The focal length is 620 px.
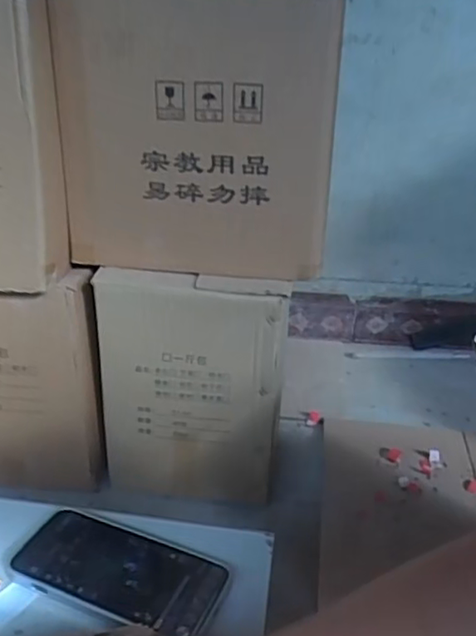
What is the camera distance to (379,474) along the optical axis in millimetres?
1221

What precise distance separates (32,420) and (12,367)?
11.0 cm

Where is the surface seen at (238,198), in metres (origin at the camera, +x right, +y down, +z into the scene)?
(0.001, -0.183, 0.961)

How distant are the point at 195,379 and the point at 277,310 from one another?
19.4cm

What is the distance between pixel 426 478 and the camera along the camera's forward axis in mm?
1214

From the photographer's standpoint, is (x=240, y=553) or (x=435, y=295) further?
(x=435, y=295)

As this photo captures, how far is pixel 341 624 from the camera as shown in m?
0.31

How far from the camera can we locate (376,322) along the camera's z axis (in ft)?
5.46

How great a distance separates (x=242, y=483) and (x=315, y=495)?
0.14 m

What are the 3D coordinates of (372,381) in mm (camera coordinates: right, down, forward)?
(327, 154, 1528)

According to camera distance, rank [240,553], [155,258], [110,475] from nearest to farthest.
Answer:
[240,553]
[155,258]
[110,475]

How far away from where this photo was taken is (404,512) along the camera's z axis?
3.757 ft

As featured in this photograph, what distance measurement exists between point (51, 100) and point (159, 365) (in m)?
0.44

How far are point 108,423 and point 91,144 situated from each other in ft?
1.57

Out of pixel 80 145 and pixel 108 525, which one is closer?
pixel 108 525

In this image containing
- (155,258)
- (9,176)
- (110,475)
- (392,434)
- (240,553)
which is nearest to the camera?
(240,553)

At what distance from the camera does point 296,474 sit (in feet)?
3.93

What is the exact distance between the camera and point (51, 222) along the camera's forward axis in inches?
38.88

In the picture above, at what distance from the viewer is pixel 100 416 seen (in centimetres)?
110.0

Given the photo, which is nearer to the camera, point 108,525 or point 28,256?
point 108,525

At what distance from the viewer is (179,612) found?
0.43 meters

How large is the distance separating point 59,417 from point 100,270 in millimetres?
286

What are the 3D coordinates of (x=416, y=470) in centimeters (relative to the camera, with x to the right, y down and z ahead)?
(35.0, 30.0, 123.1)
